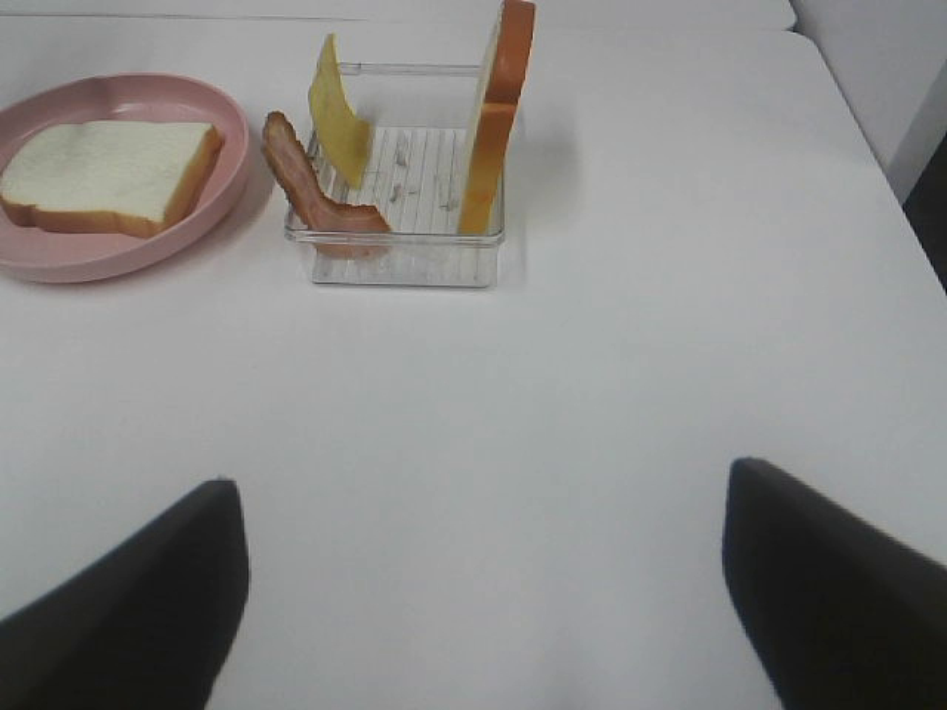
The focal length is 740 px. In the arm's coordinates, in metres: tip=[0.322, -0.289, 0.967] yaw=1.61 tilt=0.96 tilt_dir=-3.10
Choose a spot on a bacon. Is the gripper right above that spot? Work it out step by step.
Bacon: at (327, 215)
Spot straight below the gripper: below the image
Error right in the image ≈ -0.084 m
Error up in the image ≈ 0.275 m
Image right, in the arm's axes = (cos(yaw), sin(yaw)) = (cos(1.61), sin(1.61)) = (-0.039, 0.999)
Image up, in the arm's axes = (-sin(yaw), cos(yaw)) = (-0.999, -0.039)
Move = error right * image right + error up * image up = -0.084 * (-0.039, 0.999) + 0.275 * (-0.999, -0.039) = (-0.271, -0.095) m
Target = tip + move = (0.322, -0.289) + (-0.271, -0.095) = (0.051, -0.384) m
Length of the move = sqrt((-0.271)^2 + (-0.095)^2) = 0.287 m
Lined up (within 0.02 m)? 0.287 >= 0.02, so no
